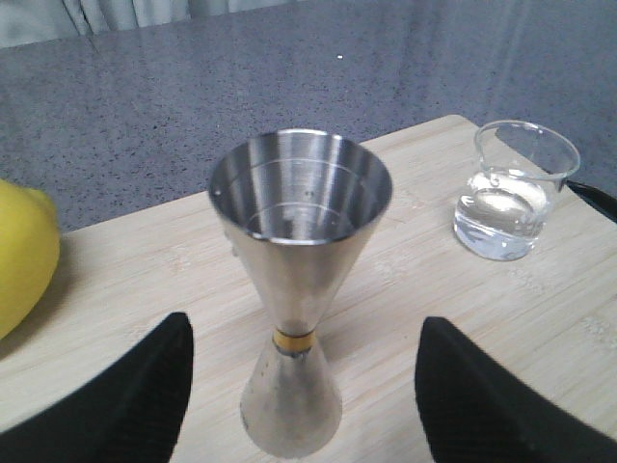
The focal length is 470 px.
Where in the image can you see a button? Not in the image.
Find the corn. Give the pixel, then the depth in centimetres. No corn in view.
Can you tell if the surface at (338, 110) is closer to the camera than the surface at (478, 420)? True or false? False.
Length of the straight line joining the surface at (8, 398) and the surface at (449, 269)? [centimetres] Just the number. 21.1
